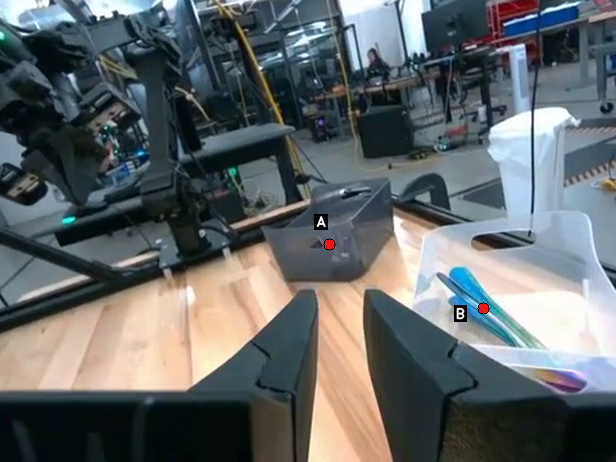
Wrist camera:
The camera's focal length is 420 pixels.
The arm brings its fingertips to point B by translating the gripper 14.8 centimetres to the right, 14.1 centimetres down and 23.2 centimetres forward.
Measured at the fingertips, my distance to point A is 42.1 centimetres.
